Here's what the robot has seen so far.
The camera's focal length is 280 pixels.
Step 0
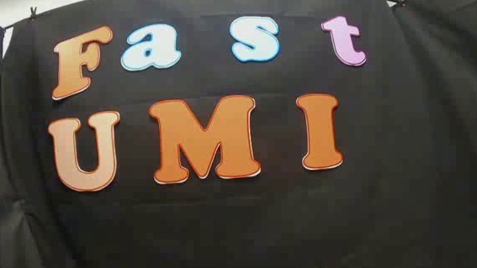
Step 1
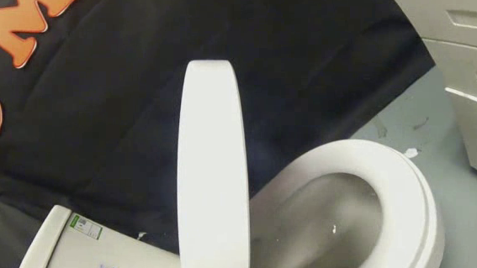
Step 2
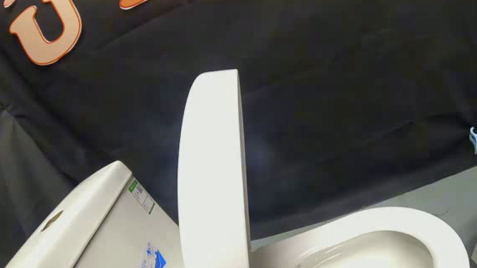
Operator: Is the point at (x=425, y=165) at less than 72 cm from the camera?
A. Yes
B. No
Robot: B. No
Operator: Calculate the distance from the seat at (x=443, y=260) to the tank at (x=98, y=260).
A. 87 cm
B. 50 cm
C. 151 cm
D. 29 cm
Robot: B. 50 cm
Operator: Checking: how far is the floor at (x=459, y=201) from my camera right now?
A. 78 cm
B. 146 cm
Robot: A. 78 cm
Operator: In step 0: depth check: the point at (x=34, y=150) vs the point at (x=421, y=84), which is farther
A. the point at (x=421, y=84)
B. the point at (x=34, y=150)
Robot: A. the point at (x=421, y=84)
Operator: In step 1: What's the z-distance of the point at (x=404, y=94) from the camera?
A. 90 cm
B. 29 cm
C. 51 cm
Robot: A. 90 cm
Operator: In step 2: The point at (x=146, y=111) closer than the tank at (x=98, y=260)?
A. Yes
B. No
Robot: B. No
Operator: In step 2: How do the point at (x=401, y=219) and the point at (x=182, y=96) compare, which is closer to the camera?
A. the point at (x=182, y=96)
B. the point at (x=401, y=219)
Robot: B. the point at (x=401, y=219)
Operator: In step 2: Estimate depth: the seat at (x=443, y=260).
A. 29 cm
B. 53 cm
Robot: A. 29 cm
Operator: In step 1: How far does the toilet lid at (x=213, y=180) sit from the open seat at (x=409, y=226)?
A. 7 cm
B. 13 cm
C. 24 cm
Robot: C. 24 cm
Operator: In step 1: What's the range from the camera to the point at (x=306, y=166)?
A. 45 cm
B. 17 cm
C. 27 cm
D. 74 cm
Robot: A. 45 cm
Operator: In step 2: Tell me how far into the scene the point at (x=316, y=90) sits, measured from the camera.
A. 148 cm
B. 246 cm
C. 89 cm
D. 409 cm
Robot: C. 89 cm
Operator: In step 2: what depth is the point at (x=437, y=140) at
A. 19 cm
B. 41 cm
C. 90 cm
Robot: C. 90 cm
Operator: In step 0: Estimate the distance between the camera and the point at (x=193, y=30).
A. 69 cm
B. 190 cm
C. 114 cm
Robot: C. 114 cm
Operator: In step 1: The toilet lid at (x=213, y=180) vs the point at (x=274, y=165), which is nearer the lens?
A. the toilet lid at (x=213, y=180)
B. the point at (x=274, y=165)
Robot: A. the toilet lid at (x=213, y=180)
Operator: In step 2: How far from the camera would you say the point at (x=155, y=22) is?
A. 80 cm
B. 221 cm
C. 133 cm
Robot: A. 80 cm
